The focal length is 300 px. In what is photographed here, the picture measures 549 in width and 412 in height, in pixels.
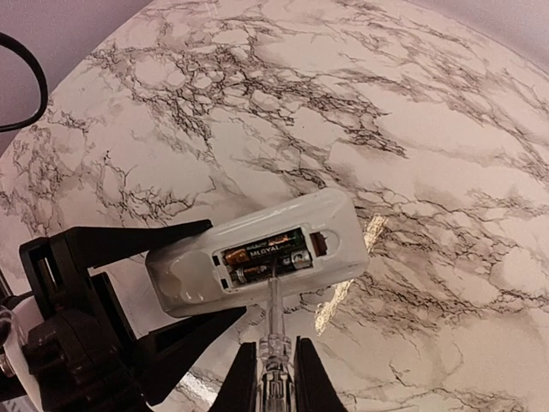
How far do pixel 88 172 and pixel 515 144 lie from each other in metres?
0.516

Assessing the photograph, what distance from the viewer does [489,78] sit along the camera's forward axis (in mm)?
303

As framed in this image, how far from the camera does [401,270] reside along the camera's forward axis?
0.757ft

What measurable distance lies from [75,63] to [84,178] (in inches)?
13.84

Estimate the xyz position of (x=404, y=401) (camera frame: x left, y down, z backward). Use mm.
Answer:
(-111, 161, -187)

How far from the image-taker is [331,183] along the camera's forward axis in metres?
0.270

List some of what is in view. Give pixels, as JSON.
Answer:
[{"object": "thin clear rod", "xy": [272, 309]}]

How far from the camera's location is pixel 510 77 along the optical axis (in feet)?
0.990

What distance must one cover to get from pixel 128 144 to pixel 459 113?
393 millimetres

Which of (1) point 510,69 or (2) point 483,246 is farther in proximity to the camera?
(1) point 510,69

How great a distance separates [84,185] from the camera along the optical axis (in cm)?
30.7

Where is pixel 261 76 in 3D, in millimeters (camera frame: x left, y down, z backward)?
(8, -154, -336)

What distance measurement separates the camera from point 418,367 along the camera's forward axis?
0.196 metres

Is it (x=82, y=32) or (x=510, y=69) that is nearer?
(x=510, y=69)

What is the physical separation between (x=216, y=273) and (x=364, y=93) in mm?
261

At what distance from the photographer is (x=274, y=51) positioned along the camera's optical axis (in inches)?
13.91

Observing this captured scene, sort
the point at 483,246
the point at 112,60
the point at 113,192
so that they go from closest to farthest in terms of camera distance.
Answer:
1. the point at 483,246
2. the point at 113,192
3. the point at 112,60

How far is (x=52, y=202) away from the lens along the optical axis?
0.999ft
